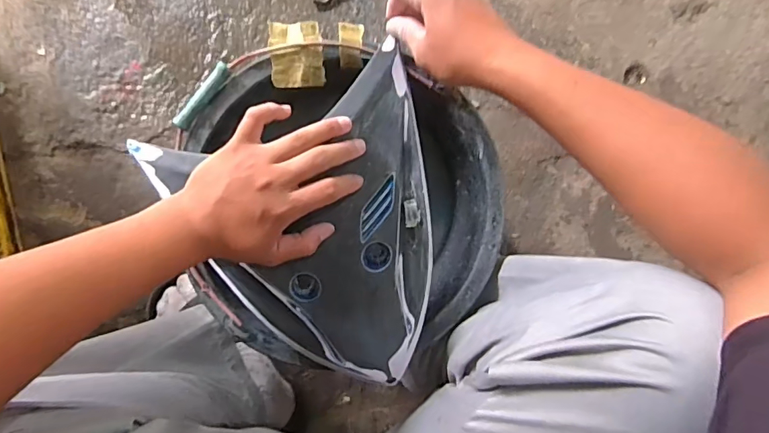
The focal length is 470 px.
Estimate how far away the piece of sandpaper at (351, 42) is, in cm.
46.6
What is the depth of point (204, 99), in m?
0.445
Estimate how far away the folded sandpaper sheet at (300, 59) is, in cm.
46.2
